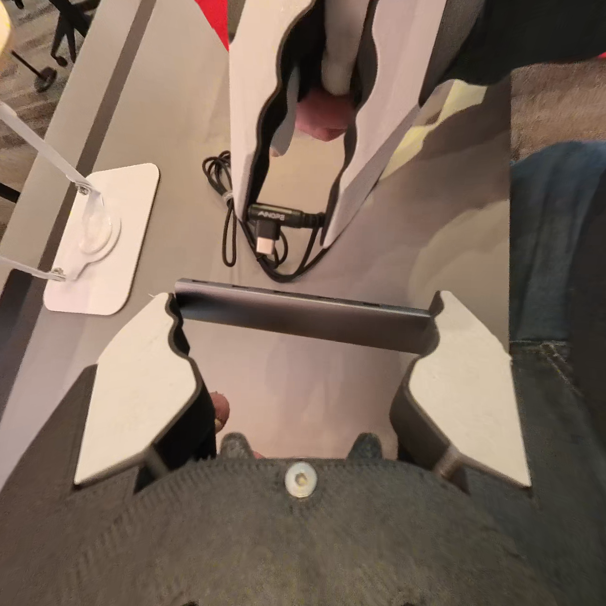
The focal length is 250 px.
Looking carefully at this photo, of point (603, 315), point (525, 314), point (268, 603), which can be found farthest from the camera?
point (525, 314)

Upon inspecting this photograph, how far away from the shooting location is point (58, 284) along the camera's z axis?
37.2cm

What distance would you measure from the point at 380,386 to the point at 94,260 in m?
0.40

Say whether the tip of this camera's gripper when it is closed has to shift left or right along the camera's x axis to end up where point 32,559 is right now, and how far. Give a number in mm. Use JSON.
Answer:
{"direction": "left", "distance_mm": 46}

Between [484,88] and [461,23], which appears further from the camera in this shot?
[484,88]

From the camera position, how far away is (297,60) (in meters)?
0.11

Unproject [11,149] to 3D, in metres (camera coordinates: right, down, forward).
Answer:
(-2.417, -1.275, 2.106)

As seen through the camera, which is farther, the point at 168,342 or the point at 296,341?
the point at 296,341

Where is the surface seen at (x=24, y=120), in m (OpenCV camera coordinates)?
(-2.354, -1.543, 2.149)

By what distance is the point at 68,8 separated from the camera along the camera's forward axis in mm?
1643

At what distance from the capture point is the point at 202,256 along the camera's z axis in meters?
0.31

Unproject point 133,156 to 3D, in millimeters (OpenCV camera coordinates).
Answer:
(-263, -227, 395)

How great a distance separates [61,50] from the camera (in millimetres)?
2207

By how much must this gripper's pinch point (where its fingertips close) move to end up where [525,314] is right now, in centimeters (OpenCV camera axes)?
(20.1, 2.1, 8.7)

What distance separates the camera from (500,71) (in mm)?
197

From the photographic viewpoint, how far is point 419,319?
112mm

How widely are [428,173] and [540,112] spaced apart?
1120 millimetres

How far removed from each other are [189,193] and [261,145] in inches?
11.25

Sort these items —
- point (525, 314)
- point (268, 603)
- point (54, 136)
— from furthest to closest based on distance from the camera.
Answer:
point (54, 136)
point (525, 314)
point (268, 603)

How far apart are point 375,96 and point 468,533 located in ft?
0.43

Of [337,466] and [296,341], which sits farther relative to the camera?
[296,341]

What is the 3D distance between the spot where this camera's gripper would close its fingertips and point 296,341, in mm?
114

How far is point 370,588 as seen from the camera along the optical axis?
0.04m

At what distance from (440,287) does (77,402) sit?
236 mm

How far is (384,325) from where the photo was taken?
115mm

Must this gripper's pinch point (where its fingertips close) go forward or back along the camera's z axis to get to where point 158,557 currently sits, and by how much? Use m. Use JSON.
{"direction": "back", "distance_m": 0.103}

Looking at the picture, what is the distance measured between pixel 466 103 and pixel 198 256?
1.063 ft
